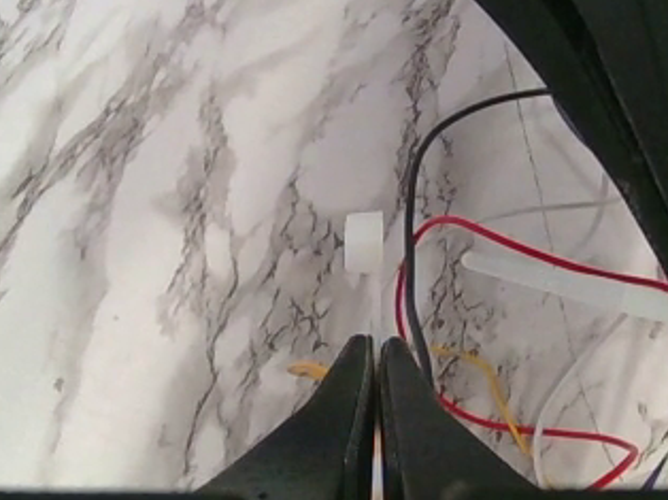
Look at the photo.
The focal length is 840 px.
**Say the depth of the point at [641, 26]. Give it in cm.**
11.0

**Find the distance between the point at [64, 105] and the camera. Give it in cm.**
43.5

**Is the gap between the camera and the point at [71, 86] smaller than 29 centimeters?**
no

